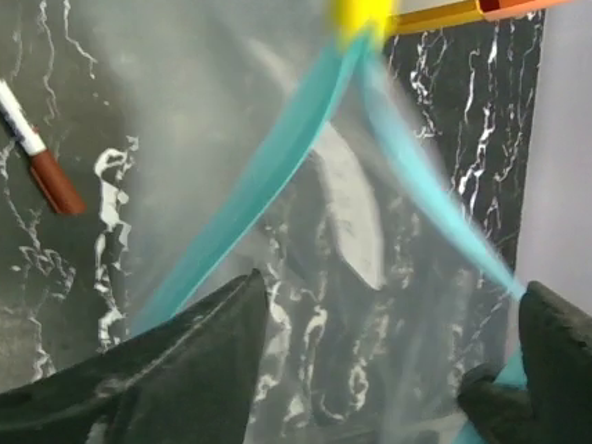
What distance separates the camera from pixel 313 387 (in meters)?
0.528

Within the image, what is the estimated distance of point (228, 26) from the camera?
444 millimetres

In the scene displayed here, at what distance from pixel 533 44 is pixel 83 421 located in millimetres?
767

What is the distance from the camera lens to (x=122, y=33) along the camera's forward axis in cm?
39.7

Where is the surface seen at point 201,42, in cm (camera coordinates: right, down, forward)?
(-6.4, -12.5, 43.1)

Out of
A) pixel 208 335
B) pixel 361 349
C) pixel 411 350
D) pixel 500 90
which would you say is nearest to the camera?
pixel 208 335

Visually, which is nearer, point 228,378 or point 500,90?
point 228,378

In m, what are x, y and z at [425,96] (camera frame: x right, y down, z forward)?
(0.131, -0.127, 0.591)

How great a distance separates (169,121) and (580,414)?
370 mm

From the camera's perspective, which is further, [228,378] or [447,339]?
[447,339]

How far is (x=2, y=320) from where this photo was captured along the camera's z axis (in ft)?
1.215

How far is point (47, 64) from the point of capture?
14.65 inches

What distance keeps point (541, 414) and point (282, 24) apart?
1.344 ft

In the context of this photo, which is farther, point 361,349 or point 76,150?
point 361,349

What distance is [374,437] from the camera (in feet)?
1.932

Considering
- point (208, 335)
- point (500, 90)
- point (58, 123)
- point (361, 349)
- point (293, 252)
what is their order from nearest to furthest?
point (208, 335) → point (58, 123) → point (293, 252) → point (361, 349) → point (500, 90)

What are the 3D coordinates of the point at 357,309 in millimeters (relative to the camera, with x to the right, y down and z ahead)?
(58, 81, 554)

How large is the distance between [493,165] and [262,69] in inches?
13.46

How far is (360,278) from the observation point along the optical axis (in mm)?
552

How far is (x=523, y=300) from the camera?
139mm

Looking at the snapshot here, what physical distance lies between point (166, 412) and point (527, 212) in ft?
2.407

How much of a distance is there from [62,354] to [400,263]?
316 mm

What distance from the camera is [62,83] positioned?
378mm
